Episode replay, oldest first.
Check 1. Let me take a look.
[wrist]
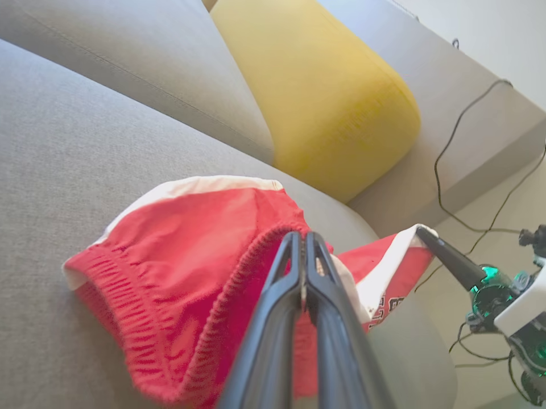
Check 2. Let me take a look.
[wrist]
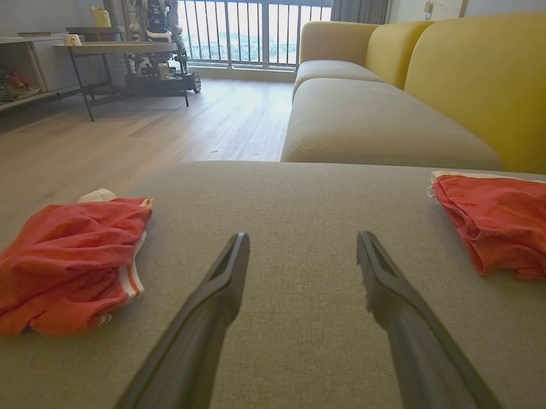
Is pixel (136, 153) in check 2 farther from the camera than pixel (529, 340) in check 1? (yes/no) yes
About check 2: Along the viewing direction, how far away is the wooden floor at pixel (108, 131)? 186.6 cm
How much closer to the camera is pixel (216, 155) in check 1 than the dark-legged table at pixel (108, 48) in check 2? 153.4 cm
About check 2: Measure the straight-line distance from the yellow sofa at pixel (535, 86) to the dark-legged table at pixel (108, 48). 226.7 cm
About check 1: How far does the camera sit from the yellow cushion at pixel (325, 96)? 73.1 cm
